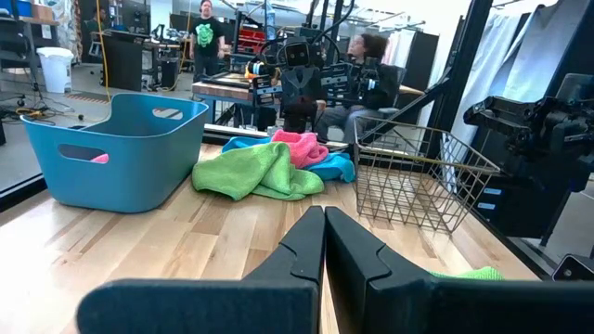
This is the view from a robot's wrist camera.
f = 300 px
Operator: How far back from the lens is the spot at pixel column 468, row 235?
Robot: Around 19.8 in.
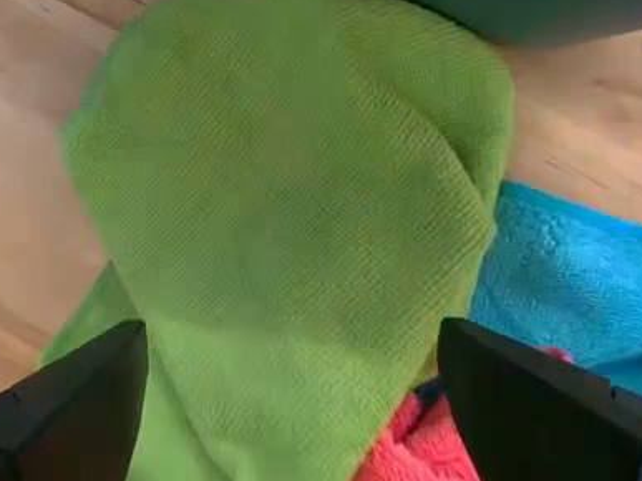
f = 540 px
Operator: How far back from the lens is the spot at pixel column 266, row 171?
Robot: Around 6.9 in.
